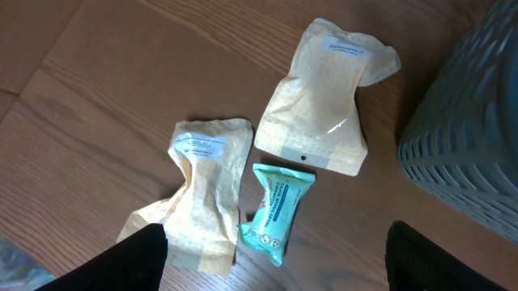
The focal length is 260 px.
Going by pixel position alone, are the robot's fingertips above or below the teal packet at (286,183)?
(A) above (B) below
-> B
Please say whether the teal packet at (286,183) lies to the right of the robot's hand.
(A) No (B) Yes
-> B
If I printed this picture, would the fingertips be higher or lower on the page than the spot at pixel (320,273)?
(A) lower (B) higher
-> B
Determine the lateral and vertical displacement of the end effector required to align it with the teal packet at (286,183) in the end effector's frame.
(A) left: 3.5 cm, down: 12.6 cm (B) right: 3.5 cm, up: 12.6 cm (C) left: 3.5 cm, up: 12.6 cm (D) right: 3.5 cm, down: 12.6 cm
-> D
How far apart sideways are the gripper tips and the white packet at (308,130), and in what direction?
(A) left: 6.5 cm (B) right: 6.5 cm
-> B
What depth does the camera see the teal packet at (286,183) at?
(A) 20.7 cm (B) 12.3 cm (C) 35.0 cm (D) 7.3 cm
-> C
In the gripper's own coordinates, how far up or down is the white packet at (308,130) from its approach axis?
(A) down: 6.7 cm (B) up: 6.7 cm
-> A
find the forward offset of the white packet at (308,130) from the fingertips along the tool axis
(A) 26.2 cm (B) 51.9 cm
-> A
